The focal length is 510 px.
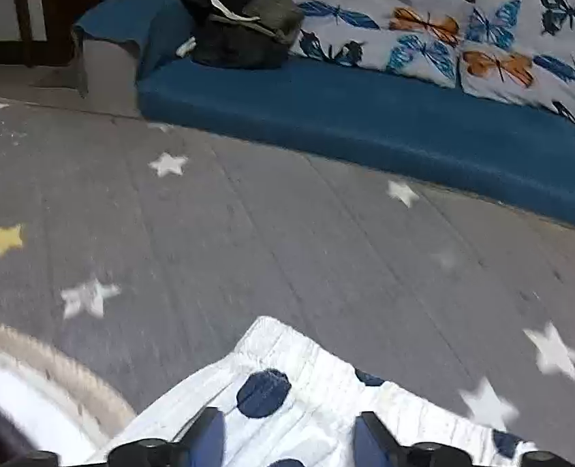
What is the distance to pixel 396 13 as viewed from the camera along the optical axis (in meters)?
1.406

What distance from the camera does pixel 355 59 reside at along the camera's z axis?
1366 mm

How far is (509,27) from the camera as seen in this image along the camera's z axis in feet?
4.358

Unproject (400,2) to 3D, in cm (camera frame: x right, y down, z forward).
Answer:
(33.8, -70.9, 140.4)

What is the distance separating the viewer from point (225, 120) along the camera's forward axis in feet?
3.723

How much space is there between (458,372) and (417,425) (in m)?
0.038

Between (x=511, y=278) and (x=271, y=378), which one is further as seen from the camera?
(x=511, y=278)

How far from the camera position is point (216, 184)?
28.5 centimetres

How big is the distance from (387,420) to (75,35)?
4.268ft

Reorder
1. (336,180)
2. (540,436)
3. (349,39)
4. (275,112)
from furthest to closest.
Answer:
(349,39), (275,112), (336,180), (540,436)

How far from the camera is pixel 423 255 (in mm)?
247

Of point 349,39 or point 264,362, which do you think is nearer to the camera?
point 264,362

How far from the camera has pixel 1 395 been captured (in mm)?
171

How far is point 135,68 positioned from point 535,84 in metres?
1.089

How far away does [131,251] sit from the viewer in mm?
238

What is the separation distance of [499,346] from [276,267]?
107 millimetres

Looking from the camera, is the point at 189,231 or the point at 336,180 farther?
the point at 336,180

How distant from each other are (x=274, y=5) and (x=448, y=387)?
1.333 meters

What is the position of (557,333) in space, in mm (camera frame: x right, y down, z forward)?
(126, 43, 209)

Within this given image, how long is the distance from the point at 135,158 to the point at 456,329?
0.699 feet

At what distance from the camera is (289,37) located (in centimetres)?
134.7

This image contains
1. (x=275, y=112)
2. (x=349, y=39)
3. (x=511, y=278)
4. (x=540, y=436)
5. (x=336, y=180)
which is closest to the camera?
(x=540, y=436)

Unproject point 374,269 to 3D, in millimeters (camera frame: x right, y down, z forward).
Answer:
(41, 16, 236)
